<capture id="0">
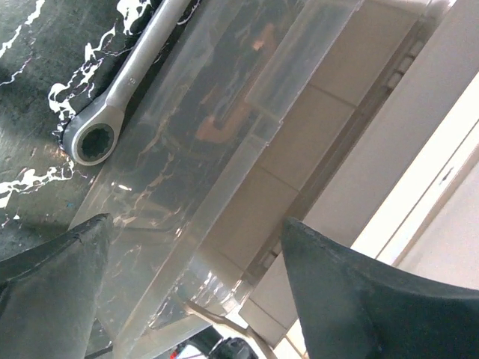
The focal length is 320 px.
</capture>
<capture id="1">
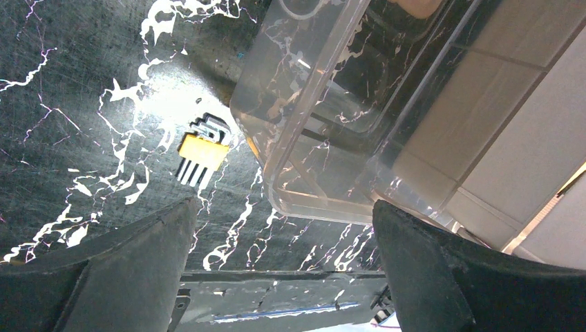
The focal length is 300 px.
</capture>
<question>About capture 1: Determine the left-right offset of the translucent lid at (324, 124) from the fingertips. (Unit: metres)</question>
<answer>0.038 to the right</answer>
